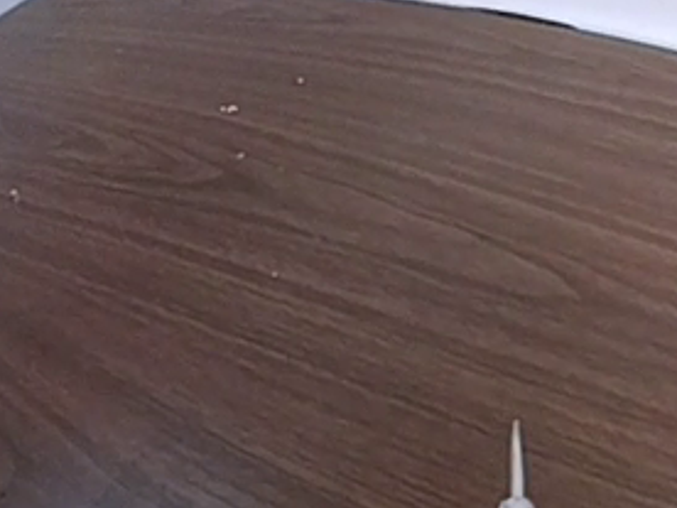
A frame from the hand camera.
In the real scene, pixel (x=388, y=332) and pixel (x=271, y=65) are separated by 26.7 cm, point to point.
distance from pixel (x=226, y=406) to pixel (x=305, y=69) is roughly 27.2 cm
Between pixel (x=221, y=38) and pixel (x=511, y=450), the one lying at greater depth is pixel (x=221, y=38).
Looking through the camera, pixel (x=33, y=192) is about 47.9 cm away.
